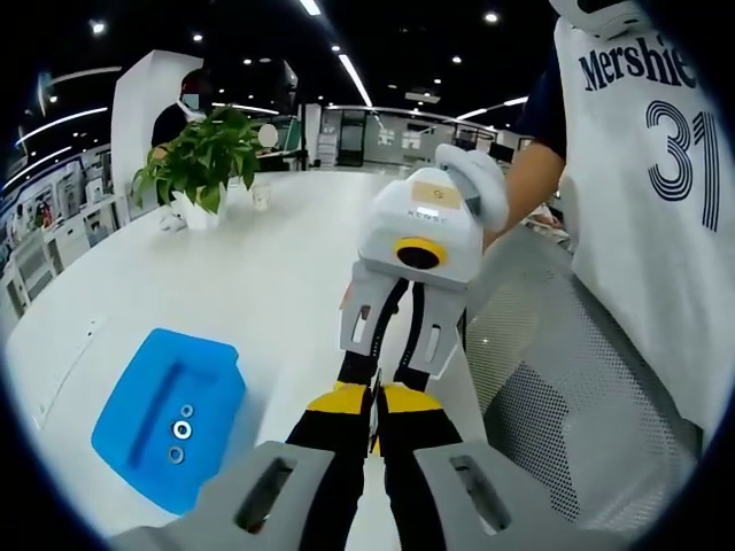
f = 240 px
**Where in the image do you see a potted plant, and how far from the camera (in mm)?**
(x=201, y=161), 385 millimetres

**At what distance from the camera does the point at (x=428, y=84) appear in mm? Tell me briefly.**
About 3746 millimetres.

